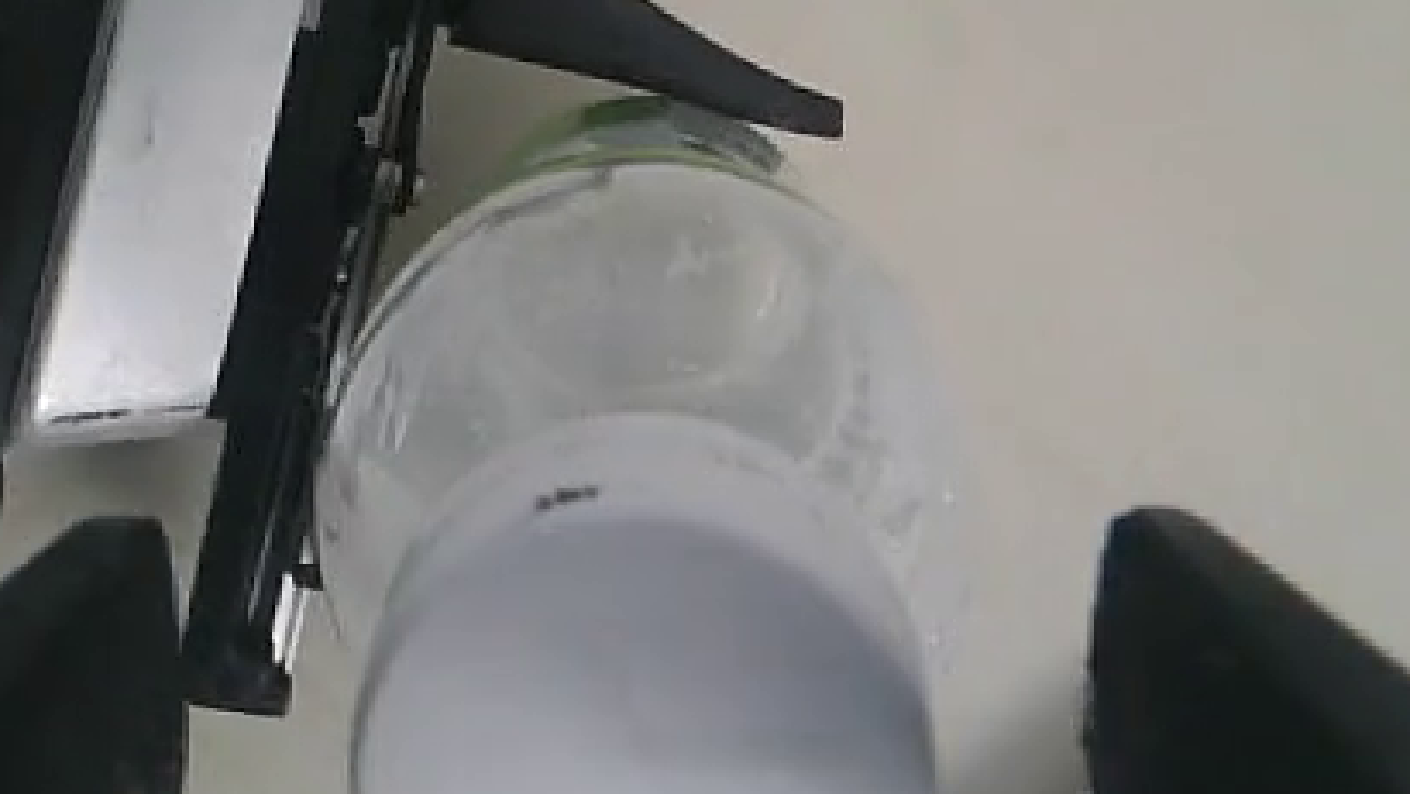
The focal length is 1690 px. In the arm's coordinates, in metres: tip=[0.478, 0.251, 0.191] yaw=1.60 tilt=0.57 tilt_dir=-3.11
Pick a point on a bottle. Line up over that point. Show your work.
Bottle: pixel (641, 482)
Where the gripper would land: (646, 644)
Offset right in the picture ≈ -0.001 m
Offset up in the picture ≈ 0.011 m
Picture right, in the arm's axes = (cos(yaw), sin(yaw)) = (cos(1.60), sin(1.60)) = (-0.029, 1.000)
Picture up, in the arm's axes = (-sin(yaw), cos(yaw)) = (-1.000, -0.029)
Move = offset right × picture right + offset up × picture up = -0.001 × (-0.029, 1.000) + 0.011 × (-1.000, -0.029) = (-0.011, -0.001) m
Target = tip + move = (0.478, 0.251) + (-0.011, -0.001) = (0.467, 0.250) m
Length of the move = √((-0.011)² + (-0.001)²) = 0.011 m
Lined up already (within 0.02 m)? 0.011 < 0.02, so yes
